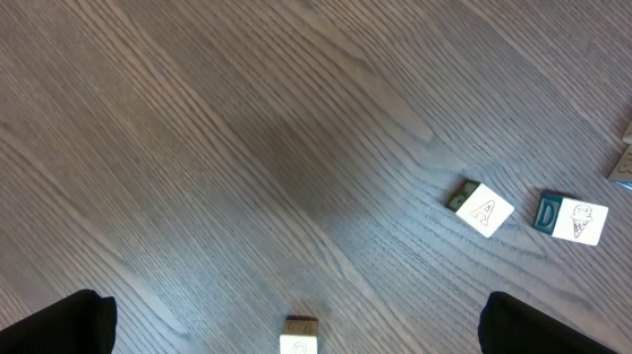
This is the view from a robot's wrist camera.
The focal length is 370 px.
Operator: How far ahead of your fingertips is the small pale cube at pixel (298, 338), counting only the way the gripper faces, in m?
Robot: 0.145 m
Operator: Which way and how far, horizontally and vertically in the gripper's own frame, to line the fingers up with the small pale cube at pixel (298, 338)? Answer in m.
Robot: right 0.013 m and down 0.176 m
